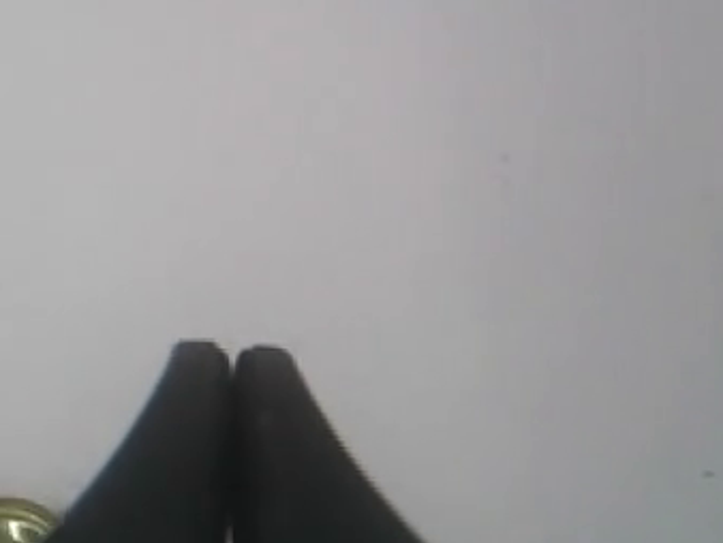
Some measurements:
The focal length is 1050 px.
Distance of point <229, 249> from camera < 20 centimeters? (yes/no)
No

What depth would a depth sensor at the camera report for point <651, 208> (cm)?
45.3 centimeters

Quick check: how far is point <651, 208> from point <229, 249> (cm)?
17.4 centimeters

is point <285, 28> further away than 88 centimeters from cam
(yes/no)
No

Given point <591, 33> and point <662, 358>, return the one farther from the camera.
Point <591, 33>

